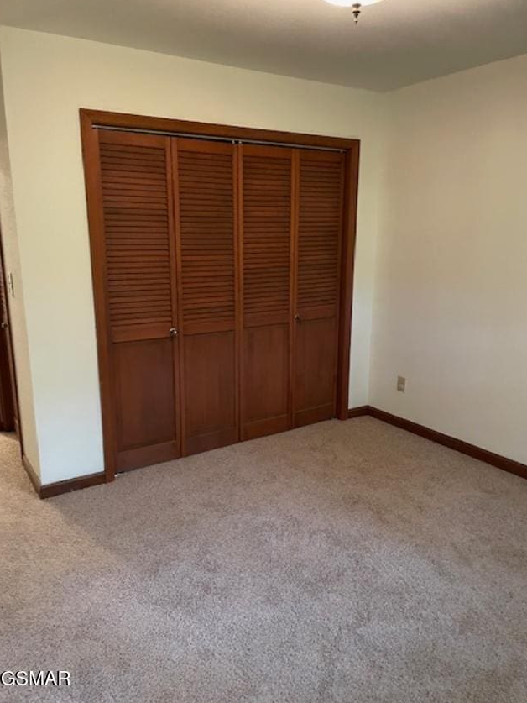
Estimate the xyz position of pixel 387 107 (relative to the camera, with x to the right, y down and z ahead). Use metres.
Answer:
(0.90, -1.77, 3.78)

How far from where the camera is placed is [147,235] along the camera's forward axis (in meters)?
3.03

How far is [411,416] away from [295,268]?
1398mm

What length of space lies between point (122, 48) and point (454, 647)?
315 cm

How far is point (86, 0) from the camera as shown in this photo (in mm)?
2134

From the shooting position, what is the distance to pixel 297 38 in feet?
8.52

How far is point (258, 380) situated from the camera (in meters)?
3.69

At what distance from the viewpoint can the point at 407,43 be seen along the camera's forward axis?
2.67 meters

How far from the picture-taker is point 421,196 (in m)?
3.60

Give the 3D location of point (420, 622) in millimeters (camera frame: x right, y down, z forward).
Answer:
(608, 1054, 2027)

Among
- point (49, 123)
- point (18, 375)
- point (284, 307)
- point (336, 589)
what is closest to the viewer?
point (336, 589)

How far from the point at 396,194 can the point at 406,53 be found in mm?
1083

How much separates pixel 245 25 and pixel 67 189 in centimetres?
119

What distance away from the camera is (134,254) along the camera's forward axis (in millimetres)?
3014

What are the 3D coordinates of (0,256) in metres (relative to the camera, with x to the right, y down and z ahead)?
(-1.59, -0.57, 3.16)

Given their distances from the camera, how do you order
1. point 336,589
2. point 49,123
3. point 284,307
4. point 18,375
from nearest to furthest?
1. point 336,589
2. point 49,123
3. point 18,375
4. point 284,307

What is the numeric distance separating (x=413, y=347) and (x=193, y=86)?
225 cm

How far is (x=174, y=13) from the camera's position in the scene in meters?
2.28

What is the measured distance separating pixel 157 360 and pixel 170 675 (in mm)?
1813

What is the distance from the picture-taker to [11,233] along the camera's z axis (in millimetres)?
2759

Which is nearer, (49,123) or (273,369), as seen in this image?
(49,123)

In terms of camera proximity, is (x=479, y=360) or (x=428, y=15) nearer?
(x=428, y=15)
